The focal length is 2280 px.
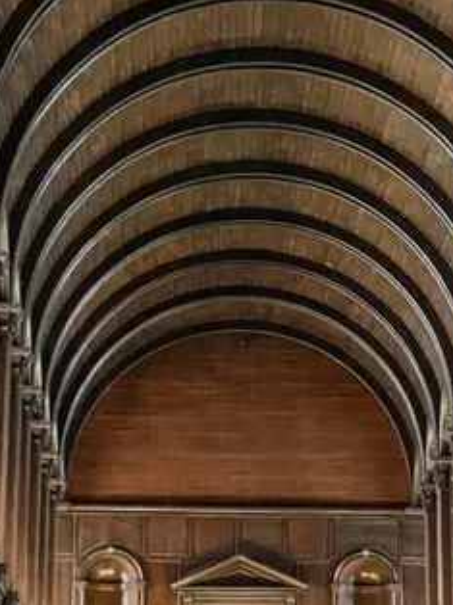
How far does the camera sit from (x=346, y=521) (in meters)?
49.0

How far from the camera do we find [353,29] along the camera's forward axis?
35.7 meters

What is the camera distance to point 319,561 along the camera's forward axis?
4870 centimetres

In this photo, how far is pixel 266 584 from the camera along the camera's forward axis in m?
48.2

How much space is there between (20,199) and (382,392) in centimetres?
1639

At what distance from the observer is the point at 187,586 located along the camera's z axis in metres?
47.9

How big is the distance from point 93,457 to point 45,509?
5.09 m

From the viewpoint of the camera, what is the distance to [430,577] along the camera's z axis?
4675 centimetres

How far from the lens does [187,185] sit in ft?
136

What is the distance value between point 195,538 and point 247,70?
48.1ft

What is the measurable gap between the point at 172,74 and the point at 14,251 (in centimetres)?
384

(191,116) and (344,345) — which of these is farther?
(344,345)

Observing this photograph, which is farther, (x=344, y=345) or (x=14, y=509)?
(x=344, y=345)

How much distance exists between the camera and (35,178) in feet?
116

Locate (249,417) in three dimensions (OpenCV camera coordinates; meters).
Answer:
(0.50, 2.48, 49.37)

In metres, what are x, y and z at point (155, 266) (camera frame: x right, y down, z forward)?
(-1.44, -0.72, 46.12)

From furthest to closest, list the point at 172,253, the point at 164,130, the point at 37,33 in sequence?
the point at 172,253 > the point at 164,130 > the point at 37,33

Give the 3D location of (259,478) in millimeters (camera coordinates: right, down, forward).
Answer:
(705, 3794, 49071)

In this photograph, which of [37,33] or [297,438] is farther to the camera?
[297,438]

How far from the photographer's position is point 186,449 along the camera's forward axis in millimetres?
49211

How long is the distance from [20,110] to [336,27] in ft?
19.2

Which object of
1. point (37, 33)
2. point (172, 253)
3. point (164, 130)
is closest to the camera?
point (37, 33)

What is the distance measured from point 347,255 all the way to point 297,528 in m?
6.90
